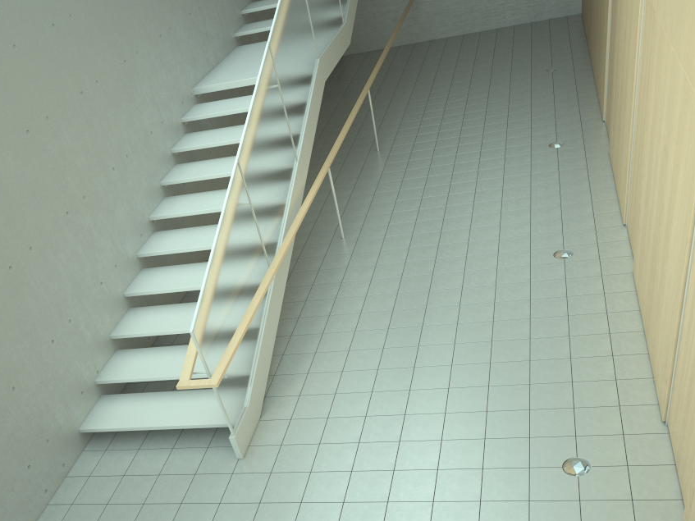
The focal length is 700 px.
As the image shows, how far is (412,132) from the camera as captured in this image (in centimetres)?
1139

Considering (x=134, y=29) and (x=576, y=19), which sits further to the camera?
(x=576, y=19)

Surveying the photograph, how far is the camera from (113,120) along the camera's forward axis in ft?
24.2

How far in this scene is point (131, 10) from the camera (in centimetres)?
808

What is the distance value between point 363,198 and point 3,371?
5.38 m

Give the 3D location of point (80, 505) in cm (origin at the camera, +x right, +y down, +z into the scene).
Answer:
(-213, 187, 526)

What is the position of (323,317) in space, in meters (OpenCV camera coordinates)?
(-0.24, 0.55, 7.12)

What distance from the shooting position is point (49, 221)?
614 cm

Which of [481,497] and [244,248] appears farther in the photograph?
[244,248]

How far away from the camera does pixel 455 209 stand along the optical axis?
8704 mm

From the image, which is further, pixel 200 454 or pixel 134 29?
pixel 134 29

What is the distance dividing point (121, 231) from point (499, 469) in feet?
14.4

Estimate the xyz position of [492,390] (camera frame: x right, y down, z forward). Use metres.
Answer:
(1.16, 1.00, 5.54)

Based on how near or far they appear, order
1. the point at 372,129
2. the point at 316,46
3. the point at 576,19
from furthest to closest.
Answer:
the point at 576,19 → the point at 372,129 → the point at 316,46

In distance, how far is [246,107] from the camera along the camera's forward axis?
856cm

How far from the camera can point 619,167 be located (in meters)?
8.05

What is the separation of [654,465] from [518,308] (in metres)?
2.32

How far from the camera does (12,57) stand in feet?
20.1

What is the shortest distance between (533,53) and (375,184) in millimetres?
5234

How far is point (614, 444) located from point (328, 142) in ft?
26.2

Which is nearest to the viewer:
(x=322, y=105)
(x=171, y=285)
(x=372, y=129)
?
(x=171, y=285)

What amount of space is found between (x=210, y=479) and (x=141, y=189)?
349cm

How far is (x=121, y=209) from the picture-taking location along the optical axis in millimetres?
7219
